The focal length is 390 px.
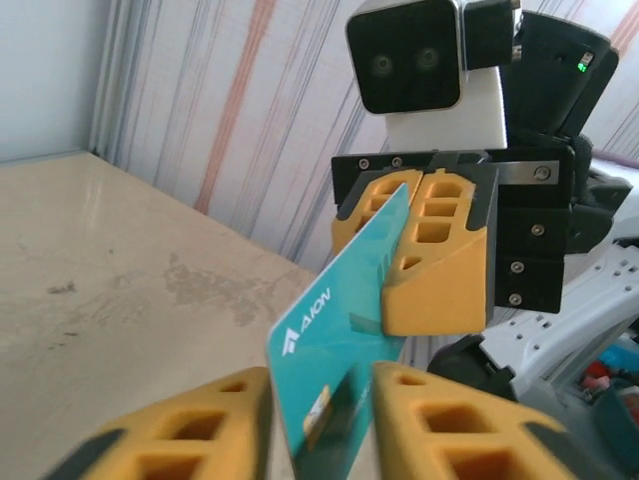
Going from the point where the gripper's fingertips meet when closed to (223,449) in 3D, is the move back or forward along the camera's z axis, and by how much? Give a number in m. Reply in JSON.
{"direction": "back", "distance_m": 0.035}

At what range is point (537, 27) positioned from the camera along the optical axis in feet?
0.634

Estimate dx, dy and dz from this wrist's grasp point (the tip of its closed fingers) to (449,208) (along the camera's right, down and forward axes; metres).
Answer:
(0.044, -0.044, 0.037)

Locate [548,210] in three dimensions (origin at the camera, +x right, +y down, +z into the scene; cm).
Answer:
(9.3, -1.1, 15.5)

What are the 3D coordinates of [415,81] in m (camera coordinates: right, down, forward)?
(0.040, -0.062, 0.155)

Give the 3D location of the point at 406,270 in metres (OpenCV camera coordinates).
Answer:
(0.026, 0.009, 0.111)

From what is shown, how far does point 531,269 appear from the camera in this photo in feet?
0.526

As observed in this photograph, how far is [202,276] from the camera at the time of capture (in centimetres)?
58.7

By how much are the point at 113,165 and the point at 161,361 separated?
49.5 centimetres

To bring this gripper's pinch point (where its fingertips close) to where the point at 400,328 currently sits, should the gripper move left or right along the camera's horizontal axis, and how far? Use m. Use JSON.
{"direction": "right", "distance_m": 0.023}

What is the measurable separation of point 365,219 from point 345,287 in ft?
0.169

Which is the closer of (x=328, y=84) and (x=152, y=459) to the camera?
(x=152, y=459)

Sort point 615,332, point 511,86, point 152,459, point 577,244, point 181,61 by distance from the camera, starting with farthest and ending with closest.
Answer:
point 181,61
point 615,332
point 577,244
point 511,86
point 152,459

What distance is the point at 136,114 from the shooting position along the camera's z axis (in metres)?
0.799

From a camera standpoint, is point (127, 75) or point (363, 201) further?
point (127, 75)

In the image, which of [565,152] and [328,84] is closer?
[565,152]

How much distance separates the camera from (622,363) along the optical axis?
840 millimetres

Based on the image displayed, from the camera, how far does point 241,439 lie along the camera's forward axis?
0.062m

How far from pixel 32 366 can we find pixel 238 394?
0.401m

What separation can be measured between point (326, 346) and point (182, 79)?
0.787 m

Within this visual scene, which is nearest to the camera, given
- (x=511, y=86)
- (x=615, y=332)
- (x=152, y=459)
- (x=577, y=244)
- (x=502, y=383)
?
(x=152, y=459)

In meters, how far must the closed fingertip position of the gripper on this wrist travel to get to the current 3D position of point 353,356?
0.010

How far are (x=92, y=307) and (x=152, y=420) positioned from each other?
18.05 inches

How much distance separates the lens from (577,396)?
0.731 m

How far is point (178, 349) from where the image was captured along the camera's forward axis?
45.5 cm

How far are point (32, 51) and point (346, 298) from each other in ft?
2.743

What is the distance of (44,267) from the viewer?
480mm
